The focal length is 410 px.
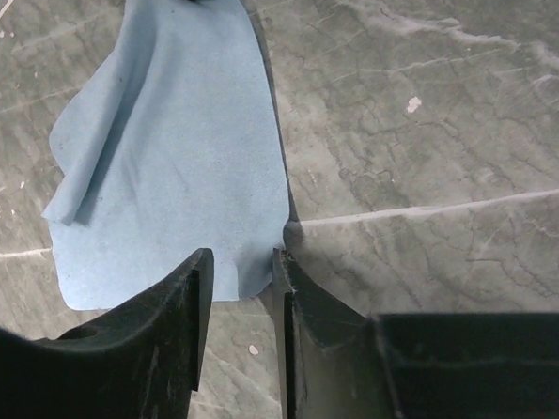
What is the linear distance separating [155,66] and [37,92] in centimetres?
7.9

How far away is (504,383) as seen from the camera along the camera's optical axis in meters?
0.03

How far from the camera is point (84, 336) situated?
69mm

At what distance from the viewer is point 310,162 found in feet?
0.48

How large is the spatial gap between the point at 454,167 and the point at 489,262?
0.03m

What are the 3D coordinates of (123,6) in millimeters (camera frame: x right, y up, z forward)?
(-69, 90, 175)

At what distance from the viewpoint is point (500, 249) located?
0.13 m

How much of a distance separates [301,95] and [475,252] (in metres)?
0.08

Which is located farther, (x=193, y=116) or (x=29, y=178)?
(x=29, y=178)

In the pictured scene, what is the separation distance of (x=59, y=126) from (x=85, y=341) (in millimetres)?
165

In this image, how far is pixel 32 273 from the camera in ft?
0.70

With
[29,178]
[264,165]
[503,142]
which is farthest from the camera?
[29,178]

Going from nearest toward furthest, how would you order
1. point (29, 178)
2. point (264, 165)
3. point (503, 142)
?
point (503, 142), point (264, 165), point (29, 178)

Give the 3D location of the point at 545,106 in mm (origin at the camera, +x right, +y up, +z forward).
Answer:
(75, 29, 118)

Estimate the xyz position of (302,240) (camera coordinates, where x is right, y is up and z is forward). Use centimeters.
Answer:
(0.8, -1.2, 15.1)

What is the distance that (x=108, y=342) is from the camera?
2.52 inches

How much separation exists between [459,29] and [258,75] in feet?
0.22

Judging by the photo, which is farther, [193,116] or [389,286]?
[193,116]

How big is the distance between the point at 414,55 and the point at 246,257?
9.2 centimetres

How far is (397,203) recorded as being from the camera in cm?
13.6

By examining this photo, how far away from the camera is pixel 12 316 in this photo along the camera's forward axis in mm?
225

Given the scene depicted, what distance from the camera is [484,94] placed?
0.407ft
